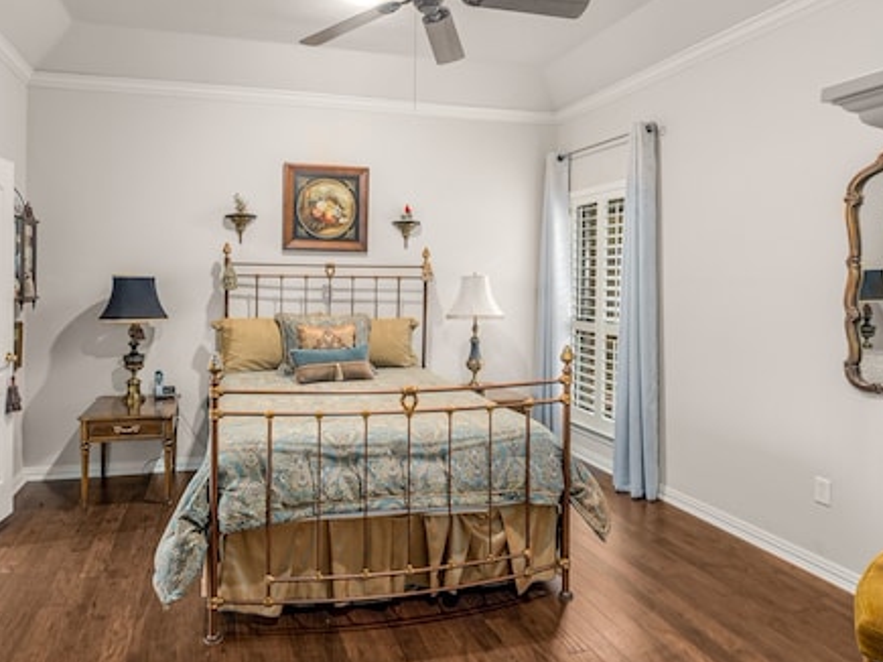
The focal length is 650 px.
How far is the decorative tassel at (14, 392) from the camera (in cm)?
404.3
